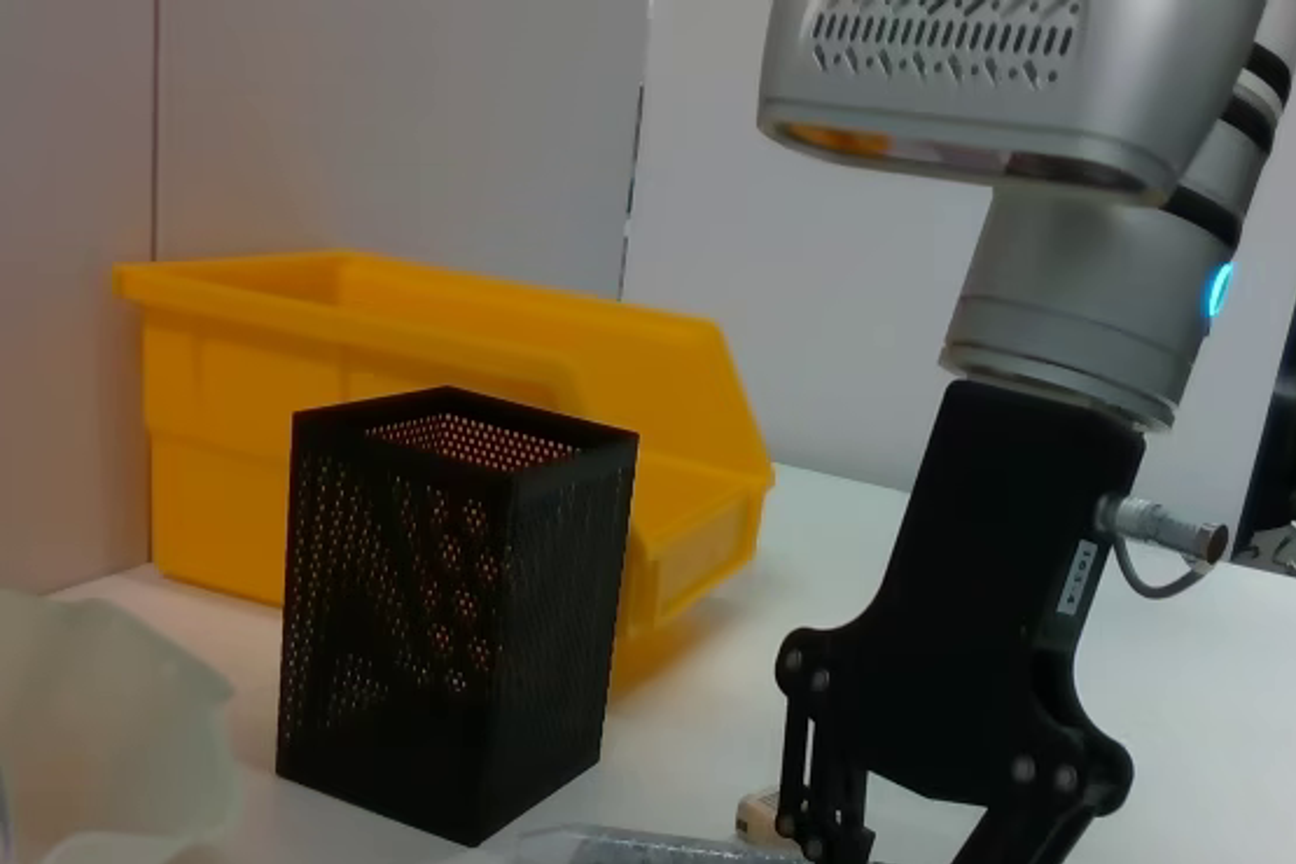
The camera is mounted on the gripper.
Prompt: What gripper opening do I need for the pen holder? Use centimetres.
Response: 9.6 cm

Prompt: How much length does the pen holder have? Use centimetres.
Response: 13.6 cm

